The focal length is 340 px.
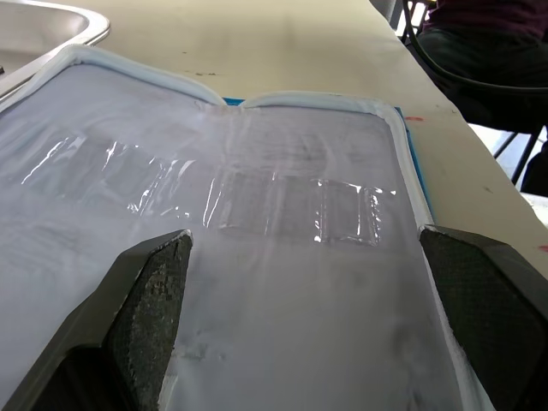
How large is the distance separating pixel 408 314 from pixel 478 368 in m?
0.023

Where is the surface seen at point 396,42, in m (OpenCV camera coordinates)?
(0.106, -0.141, 0.291)

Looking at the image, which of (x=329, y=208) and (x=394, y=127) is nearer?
(x=329, y=208)

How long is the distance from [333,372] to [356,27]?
0.318 metres

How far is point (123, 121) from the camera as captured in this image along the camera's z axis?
151 millimetres

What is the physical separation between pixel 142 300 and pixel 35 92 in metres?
0.144

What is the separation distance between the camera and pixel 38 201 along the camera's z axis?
0.376ft

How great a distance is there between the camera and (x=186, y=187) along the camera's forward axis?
126 mm

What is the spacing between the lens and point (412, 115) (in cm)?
19.2

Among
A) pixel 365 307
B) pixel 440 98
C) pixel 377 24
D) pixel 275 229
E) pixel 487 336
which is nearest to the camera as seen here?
pixel 487 336

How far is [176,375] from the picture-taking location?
3.19 inches

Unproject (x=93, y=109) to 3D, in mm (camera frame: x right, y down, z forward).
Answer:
(-83, -44, 154)

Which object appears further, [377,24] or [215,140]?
[377,24]

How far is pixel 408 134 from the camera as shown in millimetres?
171

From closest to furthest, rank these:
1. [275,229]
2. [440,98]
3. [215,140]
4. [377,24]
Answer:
[275,229]
[215,140]
[440,98]
[377,24]

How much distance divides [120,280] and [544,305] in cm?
7.7

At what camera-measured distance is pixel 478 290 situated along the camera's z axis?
0.235 ft

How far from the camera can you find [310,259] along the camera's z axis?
0.351ft

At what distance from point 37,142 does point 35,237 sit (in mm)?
51

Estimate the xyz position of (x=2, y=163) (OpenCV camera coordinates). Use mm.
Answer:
(-104, -16, 128)

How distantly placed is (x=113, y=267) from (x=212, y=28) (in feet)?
0.946

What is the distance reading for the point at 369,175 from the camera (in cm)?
13.6

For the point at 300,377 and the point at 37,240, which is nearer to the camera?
the point at 300,377
